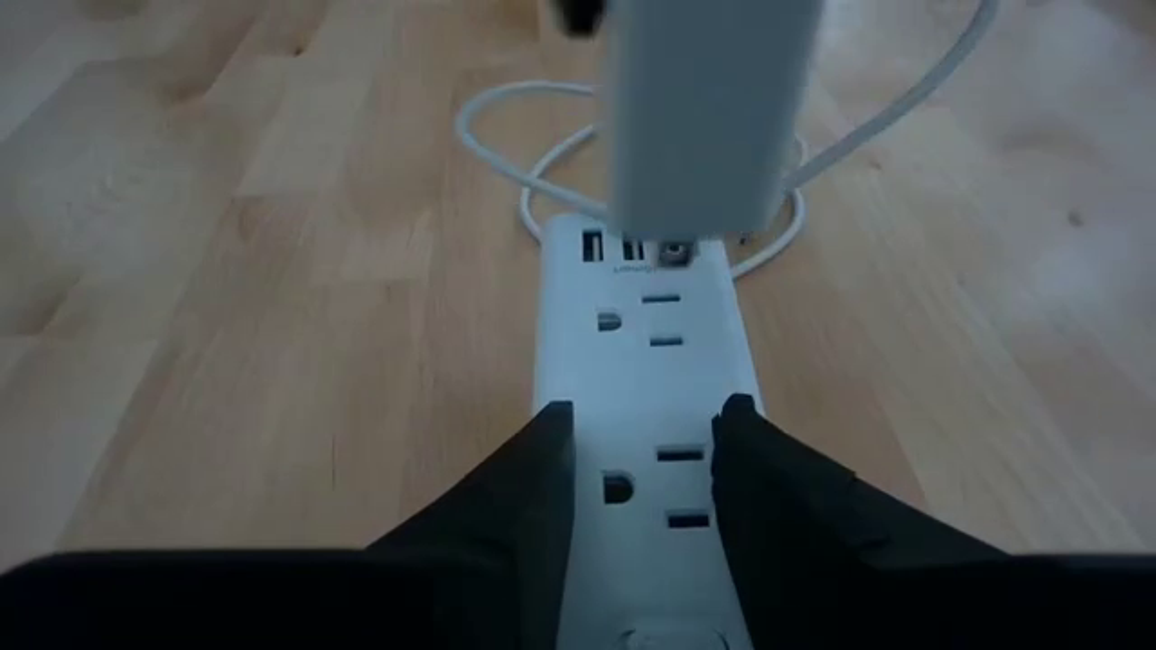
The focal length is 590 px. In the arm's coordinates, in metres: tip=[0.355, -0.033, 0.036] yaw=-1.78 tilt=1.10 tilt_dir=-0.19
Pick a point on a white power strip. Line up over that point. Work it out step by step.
White power strip: at (645, 343)
Spot straight below the gripper: (642, 428)
Error right in the image ≈ 0.001 m
Error up in the image ≈ 0.019 m
Image right, in the arm's axes = (cos(yaw), sin(yaw)) = (cos(-1.78), sin(-1.78)) = (-0.208, -0.978)
Image up, in the arm's axes = (-sin(yaw), cos(yaw)) = (0.978, -0.208)
Move = error right × image right + error up × image up = 0.001 × (-0.208, -0.978) + 0.019 × (0.978, -0.208) = (0.018, -0.005) m
Goal = tip + move = (0.355, -0.033) + (0.018, -0.005) = (0.373, -0.038) m
Length of the move = √(0.018² + (-0.005)²) = 0.019 m
Lined up to begin with (within 0.02 m)? 0.019 < 0.02, so yes
